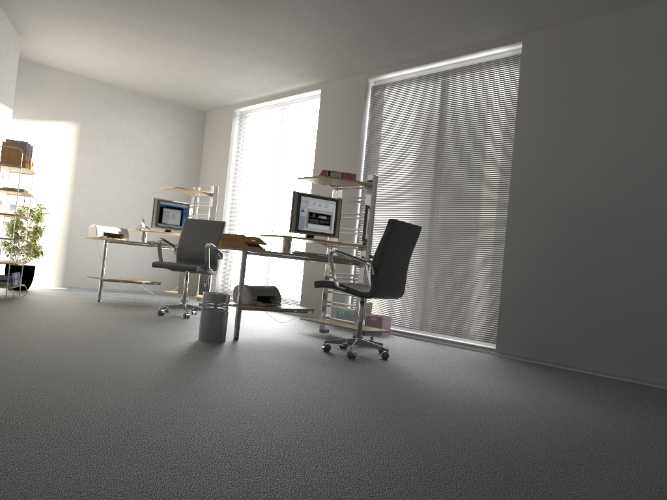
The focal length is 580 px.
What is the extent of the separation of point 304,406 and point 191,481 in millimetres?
1045

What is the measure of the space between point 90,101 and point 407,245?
585cm

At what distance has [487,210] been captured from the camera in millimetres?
5581

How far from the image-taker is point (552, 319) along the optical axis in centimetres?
494

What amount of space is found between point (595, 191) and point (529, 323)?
1.25 metres

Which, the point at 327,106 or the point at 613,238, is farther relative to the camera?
the point at 327,106

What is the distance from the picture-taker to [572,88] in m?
5.00

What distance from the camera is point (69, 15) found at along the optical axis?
5996mm

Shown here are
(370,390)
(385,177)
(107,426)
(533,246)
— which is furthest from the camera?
(385,177)

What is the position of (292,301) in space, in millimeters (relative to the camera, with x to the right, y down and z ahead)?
(-531, 676, 7537)

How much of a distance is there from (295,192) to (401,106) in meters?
2.00

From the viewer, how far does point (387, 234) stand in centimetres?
418

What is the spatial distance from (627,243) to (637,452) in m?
2.55

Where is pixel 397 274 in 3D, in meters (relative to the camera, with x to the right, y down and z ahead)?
(0.50, 0.19, 4.46)

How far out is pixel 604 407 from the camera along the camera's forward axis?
333cm

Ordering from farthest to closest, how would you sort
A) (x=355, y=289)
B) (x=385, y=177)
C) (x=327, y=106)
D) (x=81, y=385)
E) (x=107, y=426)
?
(x=327, y=106), (x=385, y=177), (x=355, y=289), (x=81, y=385), (x=107, y=426)

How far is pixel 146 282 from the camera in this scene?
6.86 metres

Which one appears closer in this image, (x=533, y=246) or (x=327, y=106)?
(x=533, y=246)

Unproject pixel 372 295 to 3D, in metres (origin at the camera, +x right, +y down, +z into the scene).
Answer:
(0.29, 0.33, 4.20)

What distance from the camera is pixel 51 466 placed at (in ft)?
5.46

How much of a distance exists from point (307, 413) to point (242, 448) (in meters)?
0.58

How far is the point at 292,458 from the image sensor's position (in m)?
1.93

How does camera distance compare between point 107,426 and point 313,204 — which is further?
point 313,204
